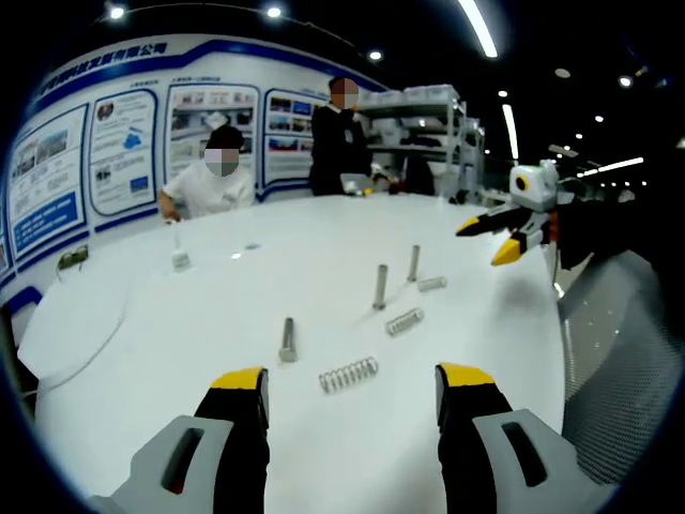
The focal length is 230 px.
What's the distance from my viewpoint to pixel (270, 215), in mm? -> Roughly 810 mm.
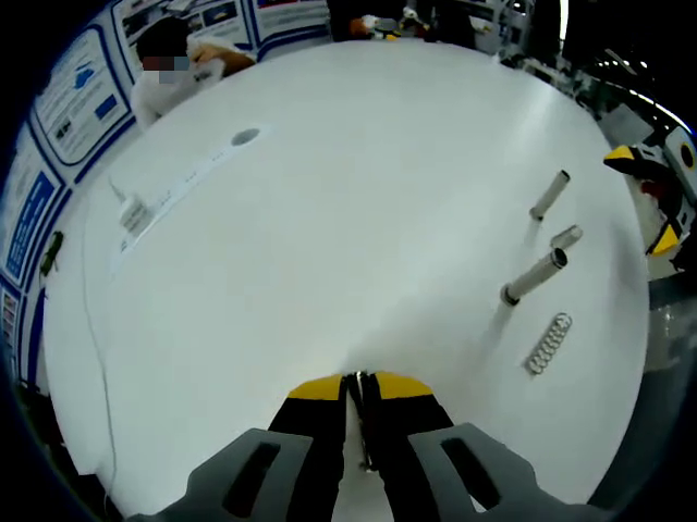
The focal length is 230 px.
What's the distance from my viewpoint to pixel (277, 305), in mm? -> Roughly 142 mm.
